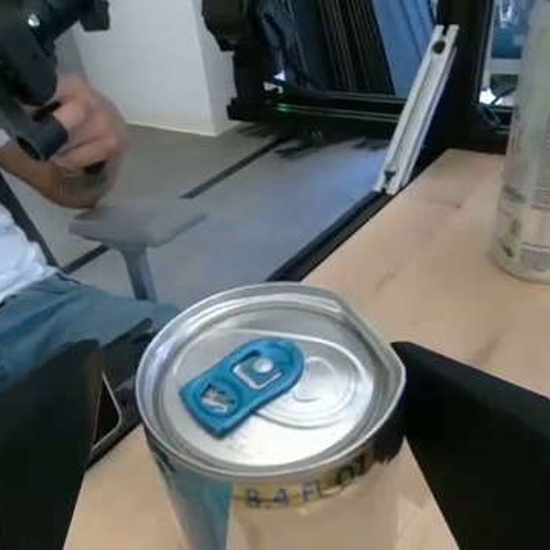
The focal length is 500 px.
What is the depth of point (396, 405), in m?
0.089
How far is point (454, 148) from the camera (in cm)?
46.6
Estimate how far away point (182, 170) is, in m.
2.510
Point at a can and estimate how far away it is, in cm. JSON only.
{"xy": [280, 471], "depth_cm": 8.2}
